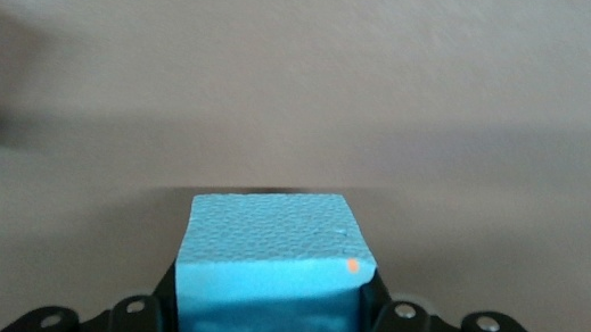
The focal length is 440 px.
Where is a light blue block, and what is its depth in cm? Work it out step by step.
Location: (273, 266)
Edge pixels: (177, 288), (359, 288)
Apparent size = 359 - 177 = 182 px
Physical size ~ 5.2 cm
Distance = focal length * physical size / apparent size = 440 * 5.2 / 182 = 12.6 cm
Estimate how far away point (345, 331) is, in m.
0.129
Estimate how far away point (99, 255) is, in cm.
20.9
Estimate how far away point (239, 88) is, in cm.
20.9
